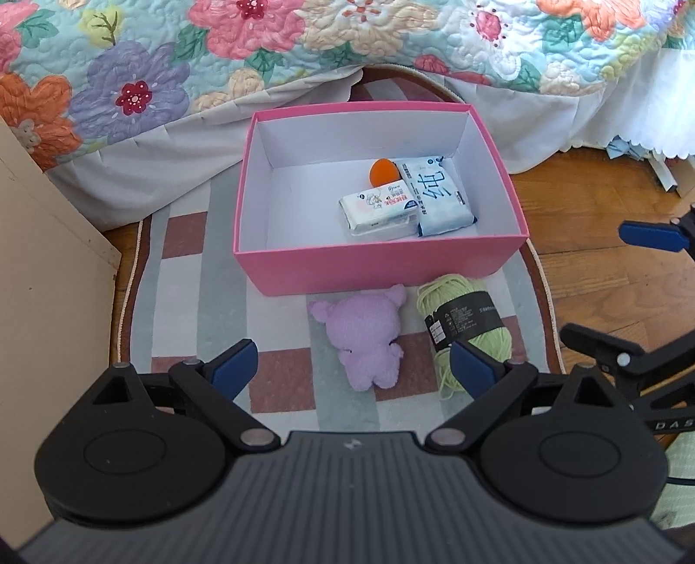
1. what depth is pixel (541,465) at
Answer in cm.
In this image, the depth of pixel (541,465) is roughly 4.3 cm.
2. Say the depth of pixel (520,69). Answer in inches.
The z-distance from the camera to pixel (520,69) is 12.4 in.
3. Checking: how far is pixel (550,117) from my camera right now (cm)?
Pixel (550,117) appears at a camera distance of 37.2 cm.
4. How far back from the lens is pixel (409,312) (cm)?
Pixel (409,312) is at a depth of 36.5 cm.
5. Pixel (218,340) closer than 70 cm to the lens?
Yes.
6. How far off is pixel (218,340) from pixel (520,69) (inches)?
Taking depth into account, pixel (520,69) and pixel (218,340) are 19.8 in apart.
